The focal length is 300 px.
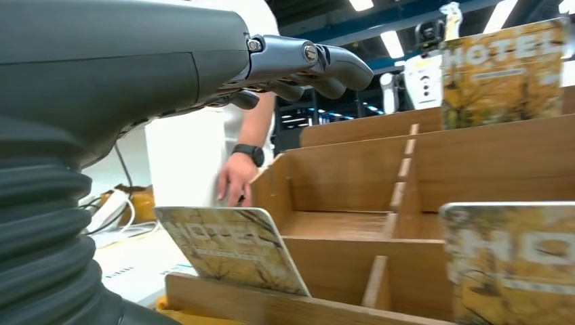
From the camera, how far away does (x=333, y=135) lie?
0.239 meters

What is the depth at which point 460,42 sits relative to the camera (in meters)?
0.161

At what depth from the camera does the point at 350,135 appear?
233mm
